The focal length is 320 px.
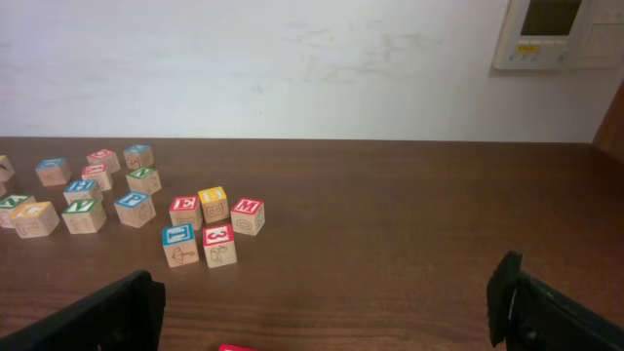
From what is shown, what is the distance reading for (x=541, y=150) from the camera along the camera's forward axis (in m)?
0.606

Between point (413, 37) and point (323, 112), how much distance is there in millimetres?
204

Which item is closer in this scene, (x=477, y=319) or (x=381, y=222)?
(x=477, y=319)

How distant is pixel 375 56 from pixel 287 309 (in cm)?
44.9

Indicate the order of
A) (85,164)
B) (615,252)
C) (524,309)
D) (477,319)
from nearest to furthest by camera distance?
(524,309) → (477,319) → (615,252) → (85,164)

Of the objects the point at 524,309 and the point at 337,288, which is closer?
the point at 524,309

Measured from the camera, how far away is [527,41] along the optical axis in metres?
0.541

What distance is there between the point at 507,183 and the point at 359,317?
35.7 cm

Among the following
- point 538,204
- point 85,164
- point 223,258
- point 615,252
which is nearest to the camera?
point 223,258

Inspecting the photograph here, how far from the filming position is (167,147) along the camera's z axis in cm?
59.4

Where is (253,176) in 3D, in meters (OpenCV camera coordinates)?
(-0.087, 0.004, 0.501)

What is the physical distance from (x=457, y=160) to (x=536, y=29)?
10.00 inches

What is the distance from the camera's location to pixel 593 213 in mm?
426

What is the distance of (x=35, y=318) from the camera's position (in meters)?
0.277

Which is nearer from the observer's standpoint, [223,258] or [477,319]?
[477,319]

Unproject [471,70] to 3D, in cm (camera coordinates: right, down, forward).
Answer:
(29.5, -18.8, 57.1)

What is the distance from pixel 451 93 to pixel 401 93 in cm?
9.6

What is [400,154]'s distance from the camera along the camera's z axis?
0.580 meters

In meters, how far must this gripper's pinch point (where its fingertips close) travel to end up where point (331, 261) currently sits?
0.254

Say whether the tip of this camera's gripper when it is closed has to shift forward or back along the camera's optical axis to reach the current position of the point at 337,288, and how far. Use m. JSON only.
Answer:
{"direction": "forward", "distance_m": 0.215}

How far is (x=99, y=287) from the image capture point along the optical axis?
0.307 m

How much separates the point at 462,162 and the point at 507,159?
90 mm

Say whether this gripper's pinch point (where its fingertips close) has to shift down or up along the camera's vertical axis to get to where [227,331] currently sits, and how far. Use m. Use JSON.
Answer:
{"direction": "down", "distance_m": 0.099}

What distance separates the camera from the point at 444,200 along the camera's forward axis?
44.8cm

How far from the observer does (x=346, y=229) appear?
39.0 cm

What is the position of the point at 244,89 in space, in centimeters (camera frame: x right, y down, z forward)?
(-12.0, -15.7, 58.5)

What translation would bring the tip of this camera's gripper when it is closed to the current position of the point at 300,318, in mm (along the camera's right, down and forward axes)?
(-7, 93, 185)
